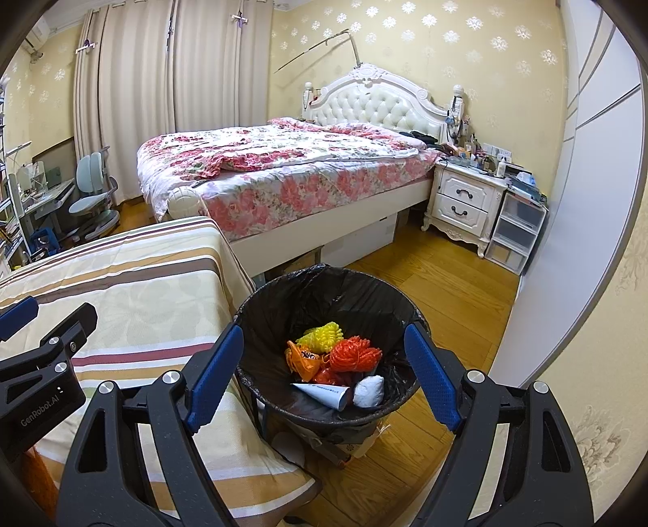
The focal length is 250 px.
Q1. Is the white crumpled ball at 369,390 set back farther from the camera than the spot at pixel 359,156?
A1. no

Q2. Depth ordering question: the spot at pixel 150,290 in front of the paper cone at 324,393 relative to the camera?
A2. yes

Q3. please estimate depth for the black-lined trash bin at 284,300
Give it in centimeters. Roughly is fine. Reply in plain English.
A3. The camera sees the black-lined trash bin at 284,300 at a depth of 41 cm.

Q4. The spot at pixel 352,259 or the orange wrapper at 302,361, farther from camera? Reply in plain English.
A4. Of the pair the spot at pixel 352,259 and the orange wrapper at 302,361, the one farther out is the spot at pixel 352,259.

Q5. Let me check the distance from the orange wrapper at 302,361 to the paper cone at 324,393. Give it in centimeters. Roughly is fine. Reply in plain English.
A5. The real-world distance between the orange wrapper at 302,361 and the paper cone at 324,393 is approximately 7 cm.

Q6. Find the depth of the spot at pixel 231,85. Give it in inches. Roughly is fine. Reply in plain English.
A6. The spot at pixel 231,85 sits 92 in from the camera.

